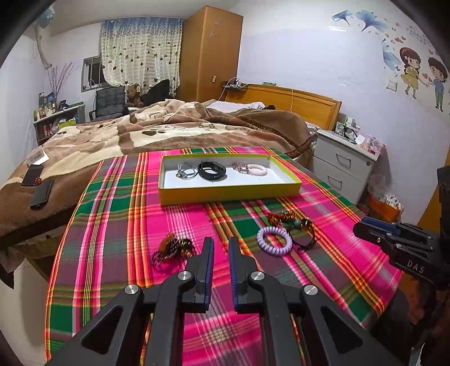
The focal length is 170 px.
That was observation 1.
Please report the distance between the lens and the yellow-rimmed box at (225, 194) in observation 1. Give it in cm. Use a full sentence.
Seen from the camera, the yellow-rimmed box at (225, 194) in observation 1 lies at a depth of 30.0 centimetres.
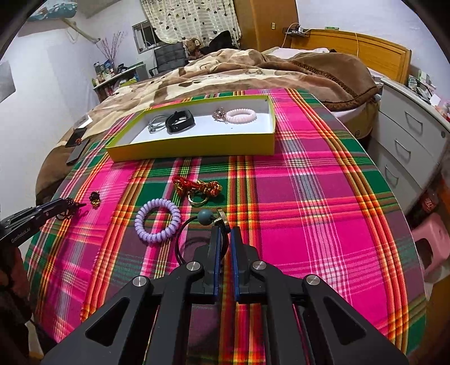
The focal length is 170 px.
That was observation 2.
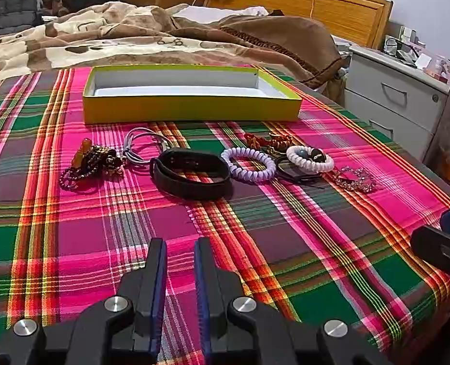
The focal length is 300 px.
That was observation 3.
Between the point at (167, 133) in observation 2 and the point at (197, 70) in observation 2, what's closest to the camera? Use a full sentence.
Depth-wise, of the point at (167, 133) in observation 2 and the point at (197, 70) in observation 2, the nearer is the point at (167, 133) in observation 2.
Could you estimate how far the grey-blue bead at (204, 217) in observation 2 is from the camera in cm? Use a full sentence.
The camera is separated from the grey-blue bead at (204, 217) in observation 2 by 13.0 centimetres.
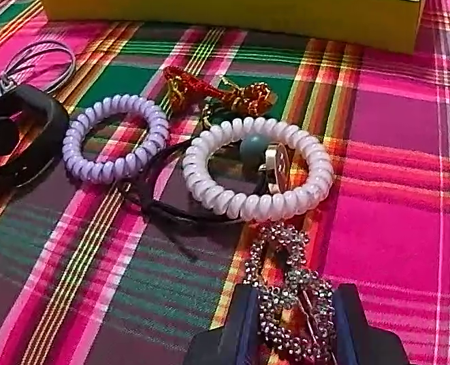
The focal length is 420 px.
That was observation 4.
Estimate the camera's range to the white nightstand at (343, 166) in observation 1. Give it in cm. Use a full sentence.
The distance between the camera and the white nightstand at (343, 166) in observation 1 comes out to 80.5 centimetres.
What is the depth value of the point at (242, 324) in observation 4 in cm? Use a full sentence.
From the lens, the point at (242, 324) in observation 4 is about 9.9 centimetres away.
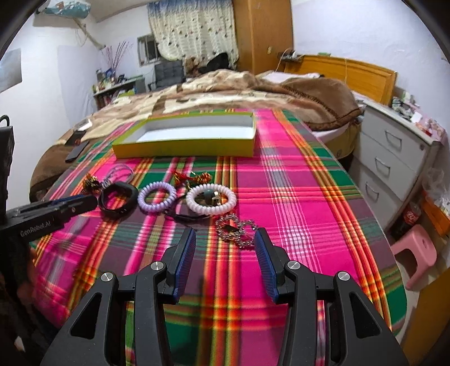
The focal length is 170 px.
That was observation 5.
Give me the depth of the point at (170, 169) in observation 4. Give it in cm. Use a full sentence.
In camera coordinates, the point at (170, 169) in observation 4 has a depth of 17.5 centimetres.
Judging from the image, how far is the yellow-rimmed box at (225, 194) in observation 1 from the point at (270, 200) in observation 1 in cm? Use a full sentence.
The estimated distance from the point at (270, 200) in observation 1 to the yellow-rimmed box at (225, 194) in observation 1 is 9.2 centimetres.
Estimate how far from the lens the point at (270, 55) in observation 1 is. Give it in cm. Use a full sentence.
The point at (270, 55) in observation 1 is at a depth of 138.5 centimetres.
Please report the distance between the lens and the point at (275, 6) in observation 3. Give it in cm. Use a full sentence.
Along the camera's viewing axis, the point at (275, 6) in observation 3 is 158.2 centimetres out.
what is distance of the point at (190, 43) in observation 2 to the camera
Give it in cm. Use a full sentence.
The distance between the lens and the point at (190, 43) in observation 2 is 175.5 centimetres.
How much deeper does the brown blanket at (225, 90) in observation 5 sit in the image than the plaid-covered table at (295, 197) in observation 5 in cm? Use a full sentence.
The brown blanket at (225, 90) in observation 5 sits deeper in the scene than the plaid-covered table at (295, 197) in observation 5, by 86.6 centimetres.
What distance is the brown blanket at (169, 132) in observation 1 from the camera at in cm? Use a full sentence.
The distance from the camera to the brown blanket at (169, 132) in observation 1 is 82.2 centimetres.
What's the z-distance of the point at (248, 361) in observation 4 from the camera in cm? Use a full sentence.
The range from the camera to the point at (248, 361) in observation 4 is 8.9 centimetres.
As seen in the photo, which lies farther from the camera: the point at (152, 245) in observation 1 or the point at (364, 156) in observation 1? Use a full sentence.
Out of the point at (152, 245) in observation 1 and the point at (364, 156) in observation 1, the one further from the camera is the point at (364, 156) in observation 1.
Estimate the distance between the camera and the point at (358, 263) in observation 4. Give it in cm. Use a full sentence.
Relative to the camera, the point at (358, 263) in observation 4 sits at a depth of 13.3 centimetres.
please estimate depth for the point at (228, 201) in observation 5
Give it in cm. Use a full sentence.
Seen from the camera, the point at (228, 201) in observation 5 lies at a depth of 19.0 centimetres.
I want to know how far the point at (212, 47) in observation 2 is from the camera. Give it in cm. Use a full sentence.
The estimated depth of the point at (212, 47) in observation 2 from the camera is 180.7 centimetres.
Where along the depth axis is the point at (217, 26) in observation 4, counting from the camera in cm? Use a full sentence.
The estimated depth of the point at (217, 26) in observation 4 from the camera is 24.7 centimetres.
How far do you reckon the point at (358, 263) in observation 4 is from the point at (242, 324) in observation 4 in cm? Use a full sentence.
The vector from the point at (358, 263) in observation 4 to the point at (242, 324) in observation 4 has a length of 5.4 centimetres.
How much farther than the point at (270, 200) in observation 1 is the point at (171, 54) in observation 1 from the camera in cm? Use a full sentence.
Along the viewing axis, the point at (171, 54) in observation 1 lies beyond the point at (270, 200) in observation 1 by 156.4 centimetres.
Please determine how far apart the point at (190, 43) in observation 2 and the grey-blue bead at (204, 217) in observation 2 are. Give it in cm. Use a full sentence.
Going straight from the point at (190, 43) in observation 2 to the grey-blue bead at (204, 217) in observation 2 covers 266.0 centimetres.
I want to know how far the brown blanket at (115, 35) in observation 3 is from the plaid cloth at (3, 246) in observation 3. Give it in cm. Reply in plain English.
Straight-line distance, the brown blanket at (115, 35) in observation 3 to the plaid cloth at (3, 246) in observation 3: 118.0 centimetres.
